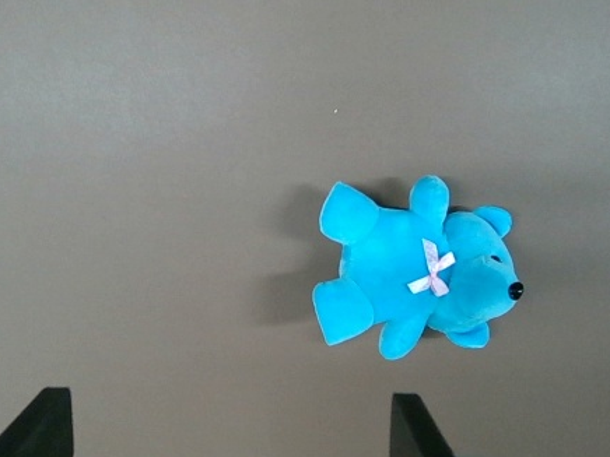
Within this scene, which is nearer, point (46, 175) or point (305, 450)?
point (46, 175)

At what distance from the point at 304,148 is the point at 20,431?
442 mm

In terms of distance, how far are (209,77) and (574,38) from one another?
34.9 centimetres

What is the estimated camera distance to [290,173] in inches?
21.26

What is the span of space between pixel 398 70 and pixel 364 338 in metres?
0.284

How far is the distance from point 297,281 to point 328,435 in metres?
0.177

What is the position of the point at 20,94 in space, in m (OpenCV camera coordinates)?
(-0.282, -0.133, 0.514)

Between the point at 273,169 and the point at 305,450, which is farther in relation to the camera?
the point at 305,450

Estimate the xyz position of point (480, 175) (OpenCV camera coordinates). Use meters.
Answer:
(0.171, -0.052, 0.545)

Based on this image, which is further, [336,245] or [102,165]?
[336,245]

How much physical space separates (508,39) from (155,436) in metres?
0.547

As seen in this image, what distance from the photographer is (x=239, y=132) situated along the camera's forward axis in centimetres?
53.1

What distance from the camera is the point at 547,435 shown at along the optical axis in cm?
60.2

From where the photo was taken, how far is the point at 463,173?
54.4 cm

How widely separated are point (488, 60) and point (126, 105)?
0.352 metres

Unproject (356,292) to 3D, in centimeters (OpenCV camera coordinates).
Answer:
(4.7, 6.1, 51.9)

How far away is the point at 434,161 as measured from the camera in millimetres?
542

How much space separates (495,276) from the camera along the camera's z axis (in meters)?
0.509

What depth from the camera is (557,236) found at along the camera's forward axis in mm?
562

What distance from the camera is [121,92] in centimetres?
51.8

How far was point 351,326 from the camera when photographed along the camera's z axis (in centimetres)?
51.6
